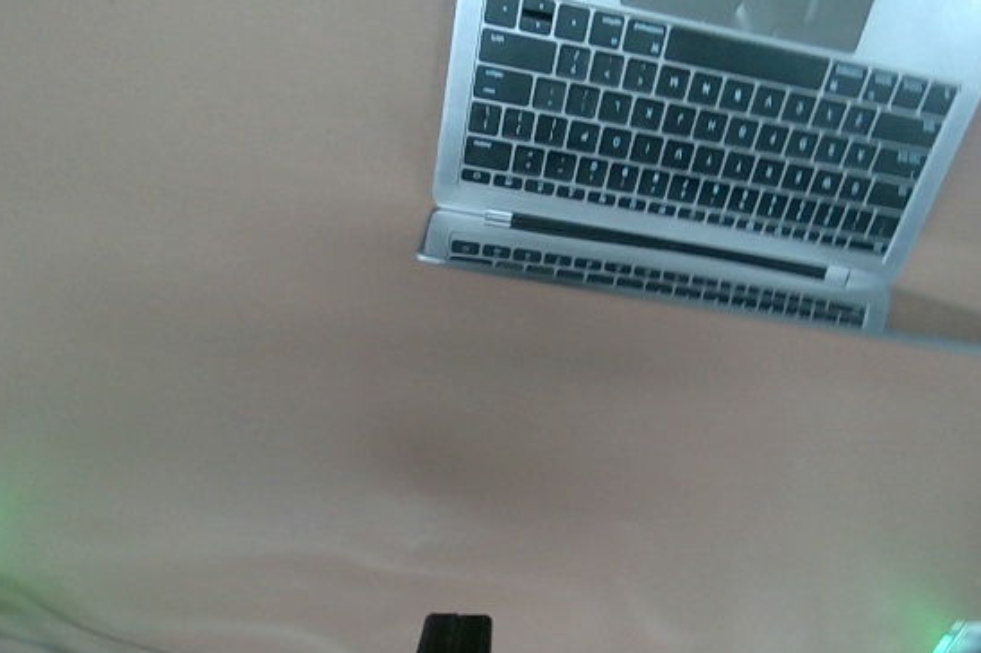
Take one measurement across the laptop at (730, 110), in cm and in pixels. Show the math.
Actual span ~ 30.2 cm
Endpoints: (449, 69), (958, 144)
Span in pixels = sqrt((958 - 449)**2 + (144 - 69)**2) = 514 px
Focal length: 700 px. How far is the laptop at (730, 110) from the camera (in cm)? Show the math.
Distance = focal length * actual span / span in pixels = 700 * 30.2 / 514 = 41.1 cm
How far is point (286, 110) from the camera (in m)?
0.39
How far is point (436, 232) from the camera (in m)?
0.42
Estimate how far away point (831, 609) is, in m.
0.59
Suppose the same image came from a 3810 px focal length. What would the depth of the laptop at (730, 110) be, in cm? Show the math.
Distance = focal length * actual span / span in pixels = 3810 * 30.2 / 514 = 223.9 cm
